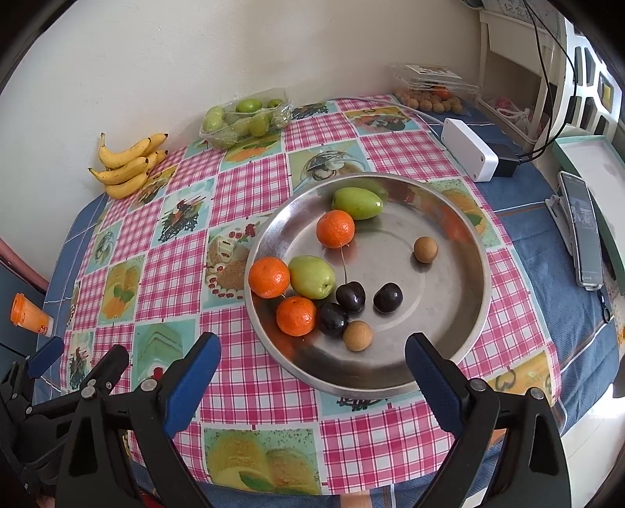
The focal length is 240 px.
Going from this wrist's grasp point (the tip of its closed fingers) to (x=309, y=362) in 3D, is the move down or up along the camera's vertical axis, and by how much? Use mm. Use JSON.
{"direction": "down", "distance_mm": 43}

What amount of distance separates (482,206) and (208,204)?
0.400m

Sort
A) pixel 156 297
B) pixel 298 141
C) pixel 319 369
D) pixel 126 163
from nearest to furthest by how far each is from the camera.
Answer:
pixel 319 369 → pixel 156 297 → pixel 298 141 → pixel 126 163

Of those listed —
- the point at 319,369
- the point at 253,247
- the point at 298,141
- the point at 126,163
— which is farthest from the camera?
the point at 126,163

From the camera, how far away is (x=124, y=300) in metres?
0.292

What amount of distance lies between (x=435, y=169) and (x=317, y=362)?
30.0 cm

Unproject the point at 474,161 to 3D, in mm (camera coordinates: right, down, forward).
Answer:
(229, -151, 256)

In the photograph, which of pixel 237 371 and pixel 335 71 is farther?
pixel 335 71

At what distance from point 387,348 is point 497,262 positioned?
0.162 metres

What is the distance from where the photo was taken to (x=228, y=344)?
0.231 meters

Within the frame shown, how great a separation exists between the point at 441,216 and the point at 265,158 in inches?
11.38

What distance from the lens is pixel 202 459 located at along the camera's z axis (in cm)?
16.7

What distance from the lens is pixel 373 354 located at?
0.201m

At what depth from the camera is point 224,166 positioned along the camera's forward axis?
0.382m

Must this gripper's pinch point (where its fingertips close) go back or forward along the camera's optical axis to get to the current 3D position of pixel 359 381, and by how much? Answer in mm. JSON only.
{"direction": "forward", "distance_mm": 48}

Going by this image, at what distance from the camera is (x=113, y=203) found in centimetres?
46.8

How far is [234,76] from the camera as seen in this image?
15.09 inches

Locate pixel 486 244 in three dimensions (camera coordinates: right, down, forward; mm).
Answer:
(203, -29, 224)

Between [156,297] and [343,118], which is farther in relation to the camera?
[343,118]

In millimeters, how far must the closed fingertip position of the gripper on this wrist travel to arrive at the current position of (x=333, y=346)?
91

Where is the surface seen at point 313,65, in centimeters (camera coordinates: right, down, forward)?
(0.3, -44.5, 38.6)

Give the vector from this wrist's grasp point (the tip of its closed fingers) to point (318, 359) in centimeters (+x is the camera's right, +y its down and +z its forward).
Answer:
(0.5, 4.3, 7.2)

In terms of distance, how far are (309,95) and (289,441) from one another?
61.1 cm

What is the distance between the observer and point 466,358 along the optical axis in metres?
0.176

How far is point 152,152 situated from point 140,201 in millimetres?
149

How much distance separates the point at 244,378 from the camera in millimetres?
210

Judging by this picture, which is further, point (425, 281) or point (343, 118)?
point (343, 118)
